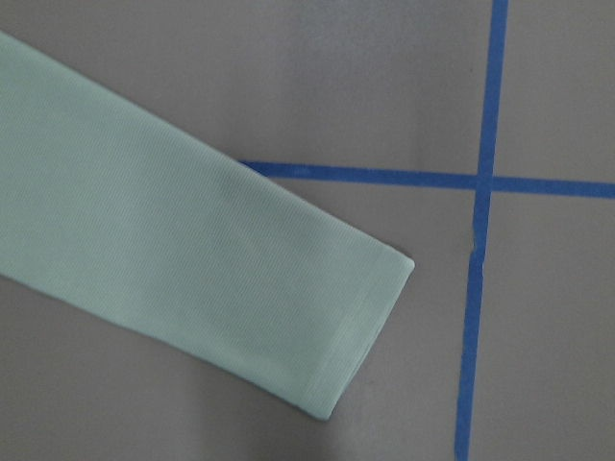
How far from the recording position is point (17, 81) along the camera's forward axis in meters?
0.311

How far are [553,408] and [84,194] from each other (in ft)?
1.162

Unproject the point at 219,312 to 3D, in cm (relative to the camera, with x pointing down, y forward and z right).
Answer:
(5.8, 31.0, -6.2)

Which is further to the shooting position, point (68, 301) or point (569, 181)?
point (68, 301)

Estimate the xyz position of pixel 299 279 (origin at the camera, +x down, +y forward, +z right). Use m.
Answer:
(0.035, 0.306, -0.006)

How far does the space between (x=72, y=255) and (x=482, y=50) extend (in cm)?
31.3

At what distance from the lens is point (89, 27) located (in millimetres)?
307

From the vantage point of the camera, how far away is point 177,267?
31.1 centimetres

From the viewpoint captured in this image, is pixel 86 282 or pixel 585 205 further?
pixel 86 282

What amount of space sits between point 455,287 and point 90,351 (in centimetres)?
26.0

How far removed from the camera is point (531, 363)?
29.9 centimetres

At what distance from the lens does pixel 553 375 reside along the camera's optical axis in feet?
0.979

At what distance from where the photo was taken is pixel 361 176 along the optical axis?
0.299m

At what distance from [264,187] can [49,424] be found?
232 mm

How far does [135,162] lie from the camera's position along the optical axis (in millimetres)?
308

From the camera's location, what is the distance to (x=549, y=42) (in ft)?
0.945

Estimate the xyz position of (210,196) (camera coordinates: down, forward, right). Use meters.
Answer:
(-0.023, 0.306, -0.067)

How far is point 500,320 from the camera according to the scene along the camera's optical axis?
29.9 cm

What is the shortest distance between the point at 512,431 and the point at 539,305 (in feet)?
0.289

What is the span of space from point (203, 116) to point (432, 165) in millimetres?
159

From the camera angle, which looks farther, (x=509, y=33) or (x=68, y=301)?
(x=68, y=301)
